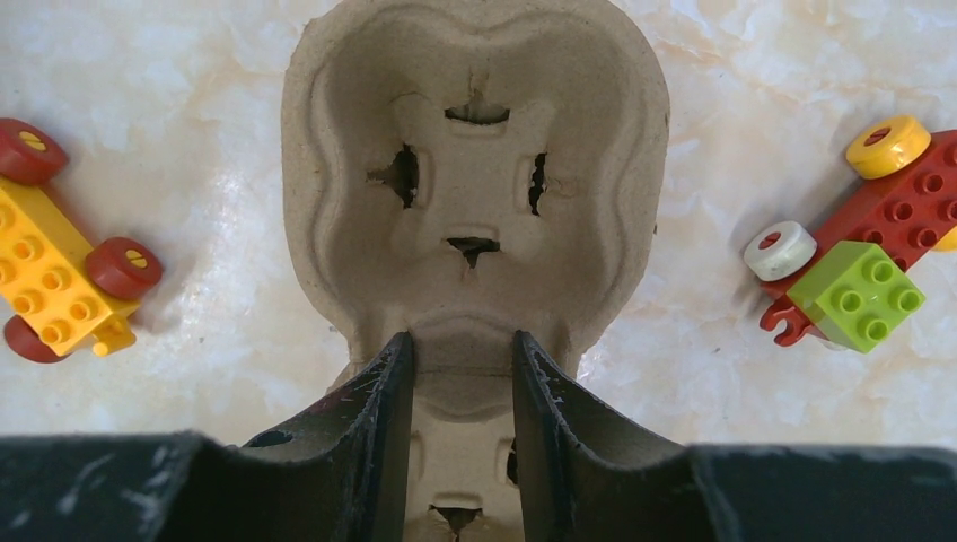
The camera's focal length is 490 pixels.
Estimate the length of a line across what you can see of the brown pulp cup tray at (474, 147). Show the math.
Physical size ≈ 10.1 cm
Edge pixels: (295, 271), (643, 271)
Apparent size = 643 - 295 = 348 px
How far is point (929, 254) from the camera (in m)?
0.236
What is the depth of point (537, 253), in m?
0.170
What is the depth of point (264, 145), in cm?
22.2
